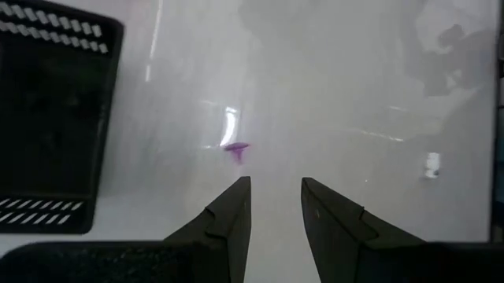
Input: Checking alignment with the black basket located at (60, 40): does the arm go left or right? Tell me briefly.
Output: That's left.
Input: Would a 30 centimetres advance of the TCP along its approach vector fall short of the black basket located at (60, 40)?
Output: No
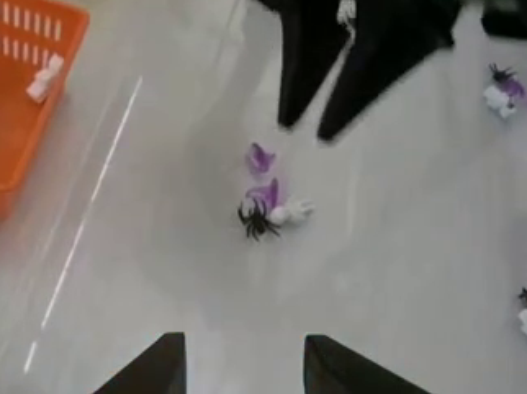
Input: Checking alignment with the small purple decoration located at (257, 156): does the arm go left or right? Tell me briefly.
Output: That's right.
Input: Would a 22 centimetres advance of the TCP along its approach vector fall short of the small purple decoration located at (257, 156)?
Output: Yes
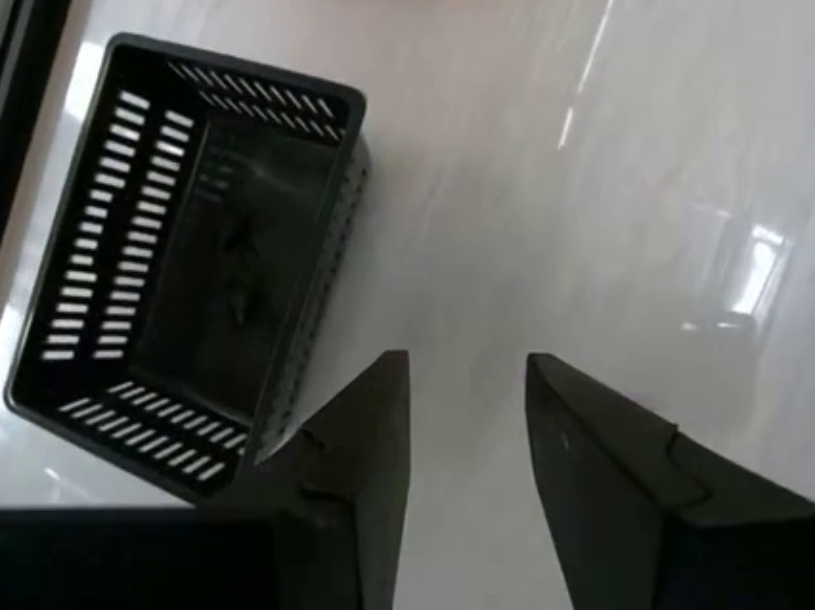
Input: Checking alignment with the black basket located at (222, 163): does the arm go left or right? Tell me briefly.
Output: That's left.
Input: Would a 40 centimetres advance of the TCP along its approach vector fall short of the black basket located at (222, 163)?
Output: No
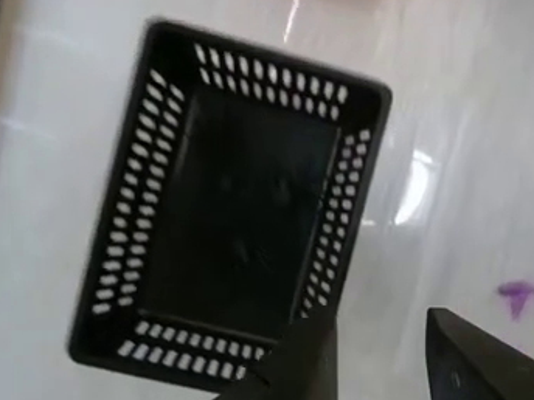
Input: Checking alignment with the black basket located at (252, 131): does the arm go left or right? Tell me briefly.
Output: That's left.
Input: Would a 14 centimetres advance of the TCP along its approach vector fall short of the black basket located at (252, 131)?
Output: Yes
